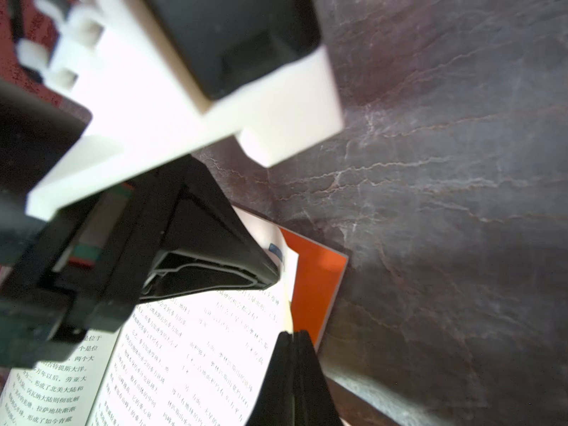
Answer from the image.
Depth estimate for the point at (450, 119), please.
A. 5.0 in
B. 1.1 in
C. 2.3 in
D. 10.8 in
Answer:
A.
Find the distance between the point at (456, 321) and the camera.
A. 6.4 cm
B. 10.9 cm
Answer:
B.
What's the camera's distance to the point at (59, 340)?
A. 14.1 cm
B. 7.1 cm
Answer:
B.
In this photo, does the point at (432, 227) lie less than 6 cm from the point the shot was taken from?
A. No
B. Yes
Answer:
A.
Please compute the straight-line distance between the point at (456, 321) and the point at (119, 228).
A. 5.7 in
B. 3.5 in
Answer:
A.
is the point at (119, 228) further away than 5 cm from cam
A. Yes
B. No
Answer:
A.
